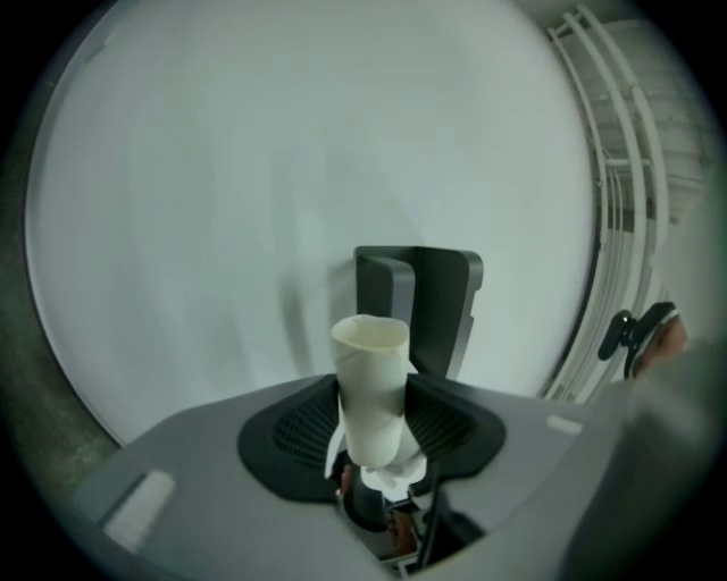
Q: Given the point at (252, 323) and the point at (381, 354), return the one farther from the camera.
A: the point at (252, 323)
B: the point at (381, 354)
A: A
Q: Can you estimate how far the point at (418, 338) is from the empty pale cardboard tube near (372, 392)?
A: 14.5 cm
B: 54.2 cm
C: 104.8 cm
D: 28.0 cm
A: A
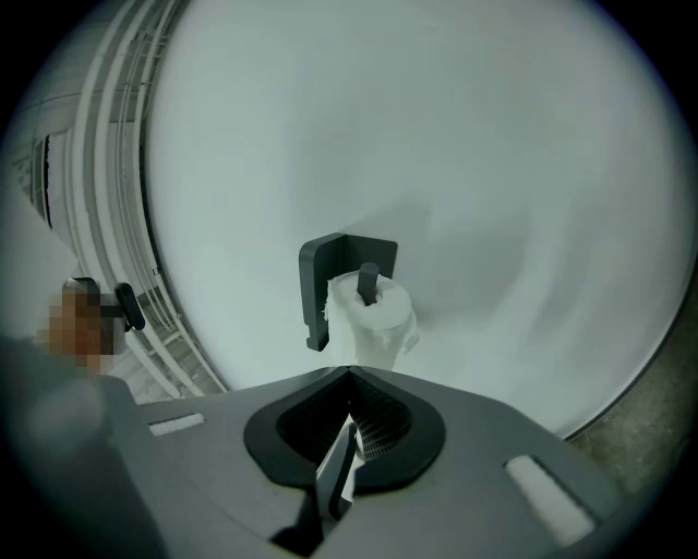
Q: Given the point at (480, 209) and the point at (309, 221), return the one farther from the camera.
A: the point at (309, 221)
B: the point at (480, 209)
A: A
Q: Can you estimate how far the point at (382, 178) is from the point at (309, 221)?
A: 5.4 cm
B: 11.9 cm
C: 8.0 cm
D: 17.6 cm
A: B
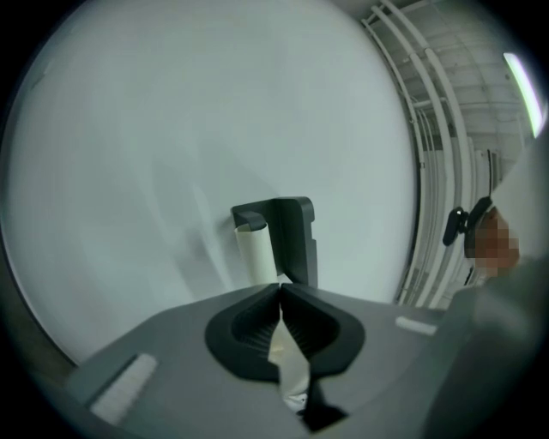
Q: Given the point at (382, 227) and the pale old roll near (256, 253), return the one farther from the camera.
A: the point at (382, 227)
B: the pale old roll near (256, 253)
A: A
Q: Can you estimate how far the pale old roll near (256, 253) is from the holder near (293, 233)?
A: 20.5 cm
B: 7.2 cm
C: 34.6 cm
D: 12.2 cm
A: B
